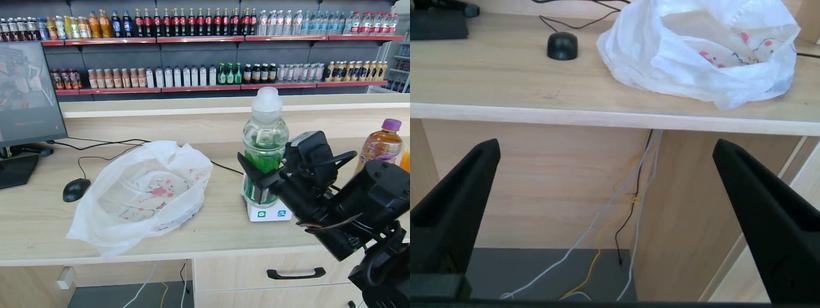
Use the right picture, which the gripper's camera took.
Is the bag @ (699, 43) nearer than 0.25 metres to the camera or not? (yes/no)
No
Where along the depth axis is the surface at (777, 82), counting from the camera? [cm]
37.6
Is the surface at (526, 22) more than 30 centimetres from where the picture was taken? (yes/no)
Yes
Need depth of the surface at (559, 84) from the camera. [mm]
359
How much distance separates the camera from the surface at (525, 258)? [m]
1.091
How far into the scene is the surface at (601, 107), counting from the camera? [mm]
321
